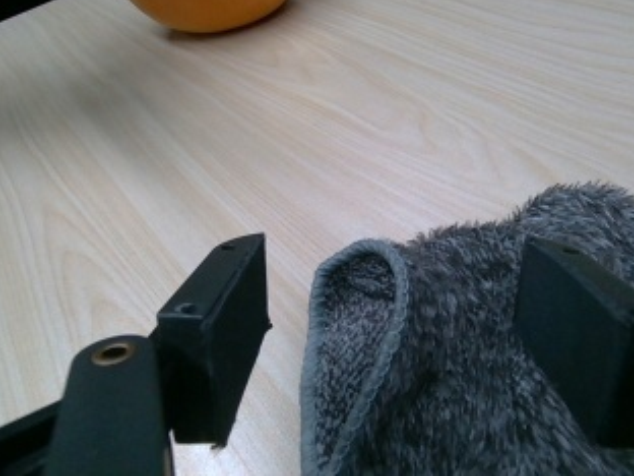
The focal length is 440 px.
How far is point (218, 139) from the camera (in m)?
0.255
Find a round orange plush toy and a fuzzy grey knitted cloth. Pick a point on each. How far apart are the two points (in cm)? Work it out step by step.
Round orange plush toy: at (198, 11), depth ~ 31.5 cm
Fuzzy grey knitted cloth: at (431, 399), depth ~ 12.1 cm
Difference across the image ~ 24.3 cm
Depth difference = 31.5 - 12.1 = 19.4 cm
Straight-line distance = sqrt(difference across the image**2 + depth difference**2) = sqrt(24.3**2 + 19.4**2) = 31.1 cm
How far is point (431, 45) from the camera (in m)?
0.285
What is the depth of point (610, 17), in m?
0.273
